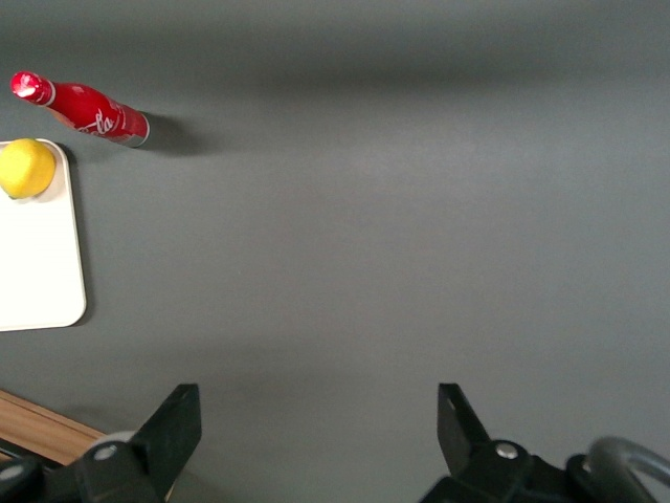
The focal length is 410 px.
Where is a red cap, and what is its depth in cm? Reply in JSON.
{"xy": [31, 88], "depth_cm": 39.1}
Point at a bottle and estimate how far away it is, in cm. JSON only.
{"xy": [77, 105], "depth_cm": 43.3}
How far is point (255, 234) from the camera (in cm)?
57.4
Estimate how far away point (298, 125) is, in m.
0.564
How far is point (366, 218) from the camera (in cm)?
57.0
